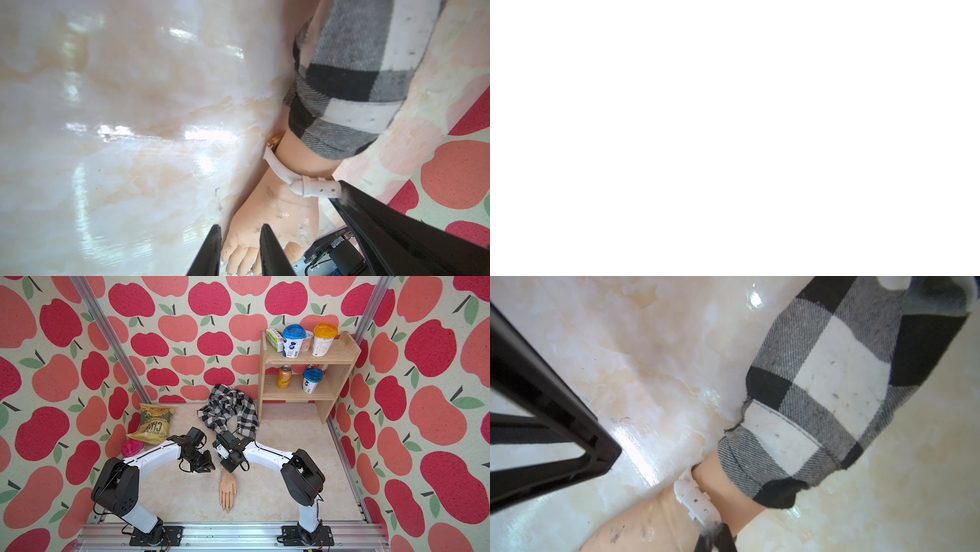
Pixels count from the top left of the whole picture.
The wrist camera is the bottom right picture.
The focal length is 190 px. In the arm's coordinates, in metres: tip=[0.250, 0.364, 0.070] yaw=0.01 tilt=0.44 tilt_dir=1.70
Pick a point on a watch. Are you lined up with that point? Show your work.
Watch: at (695, 500)
Where the gripper would land: (715, 497)
Offset right in the image ~ -0.008 m
Offset up in the image ~ 0.017 m
Image right, in the arm's axes = (cos(yaw), sin(yaw)) = (cos(0.01), sin(0.01)) = (1.000, 0.010)
Image up, in the arm's axes = (-sin(yaw), cos(yaw)) = (-0.010, 1.000)
Move = offset right * image right + offset up * image up = -0.008 * (1.000, 0.010) + 0.017 * (-0.010, 1.000) = (-0.008, 0.017) m
New position = tip + move = (0.250, 0.364) + (-0.008, 0.017) = (0.242, 0.381) m
Distance to move = sqrt((-0.008)**2 + 0.017**2) = 0.019 m
Lined up (within 0.02 m)? 0.019 < 0.02, so yes
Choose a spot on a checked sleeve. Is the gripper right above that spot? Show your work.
Checked sleeve: at (821, 397)
Where the gripper would land: (715, 497)
Offset right in the image ~ 0.052 m
Offset up in the image ~ 0.066 m
Image right, in the arm's axes = (cos(yaw), sin(yaw)) = (cos(0.01), sin(0.01)) = (1.000, 0.010)
Image up, in the arm's axes = (-sin(yaw), cos(yaw)) = (-0.010, 1.000)
Move = offset right * image right + offset up * image up = 0.052 * (1.000, 0.010) + 0.066 * (-0.010, 1.000) = (0.051, 0.067) m
New position = tip + move = (0.250, 0.364) + (0.051, 0.067) = (0.301, 0.431) m
Distance to move = sqrt(0.051**2 + 0.067**2) = 0.084 m
Lined up (within 0.02 m)? 0.084 >= 0.02, so no
